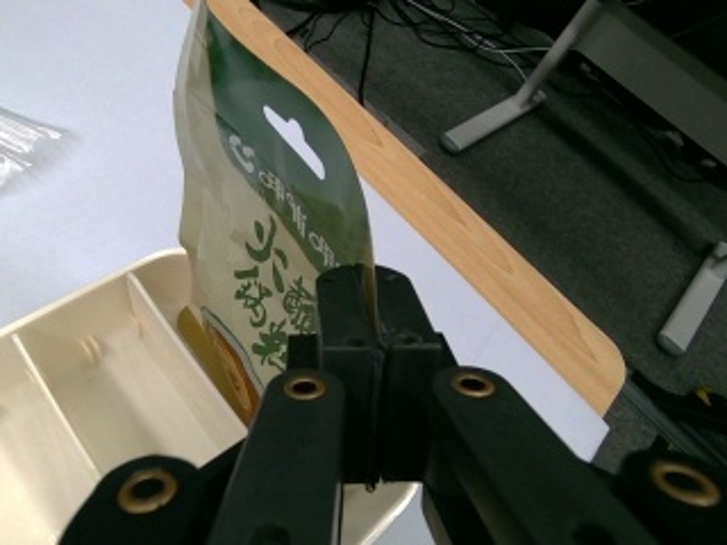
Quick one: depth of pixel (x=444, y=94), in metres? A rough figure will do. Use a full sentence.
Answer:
Pixel (x=444, y=94) sits 1.61 metres from the camera.
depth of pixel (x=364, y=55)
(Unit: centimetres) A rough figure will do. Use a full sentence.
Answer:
The camera sees pixel (x=364, y=55) at a depth of 158 centimetres.
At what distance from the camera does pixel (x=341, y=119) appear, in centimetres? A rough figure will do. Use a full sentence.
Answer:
Pixel (x=341, y=119) is at a depth of 40 centimetres.
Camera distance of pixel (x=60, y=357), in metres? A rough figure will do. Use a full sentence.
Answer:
Measured from the camera, pixel (x=60, y=357) is 0.21 metres away.
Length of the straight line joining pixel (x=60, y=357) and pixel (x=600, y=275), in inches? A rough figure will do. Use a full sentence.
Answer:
The real-world distance between pixel (x=60, y=357) and pixel (x=600, y=275) is approximately 58 inches.
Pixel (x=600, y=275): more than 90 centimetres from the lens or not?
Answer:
Yes.
